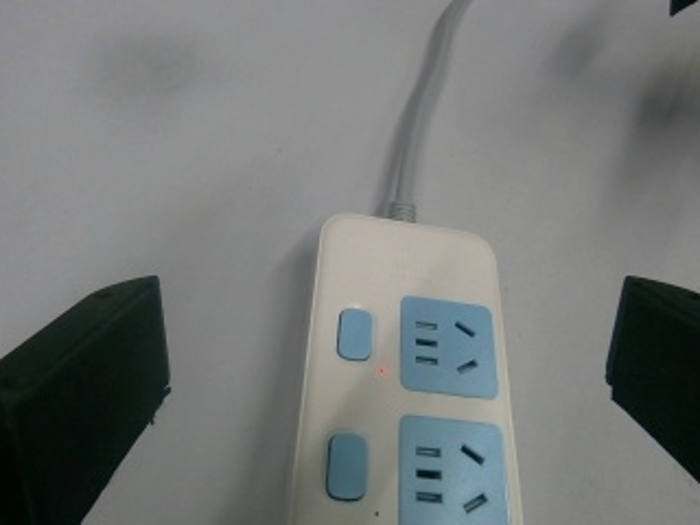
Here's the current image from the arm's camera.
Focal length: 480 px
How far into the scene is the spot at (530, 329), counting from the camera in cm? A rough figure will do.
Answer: Maybe 21cm.
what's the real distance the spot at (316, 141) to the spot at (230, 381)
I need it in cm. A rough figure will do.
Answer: ~13cm
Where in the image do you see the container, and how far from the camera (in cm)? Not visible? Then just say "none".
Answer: none
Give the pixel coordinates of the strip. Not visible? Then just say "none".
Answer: (410, 372)
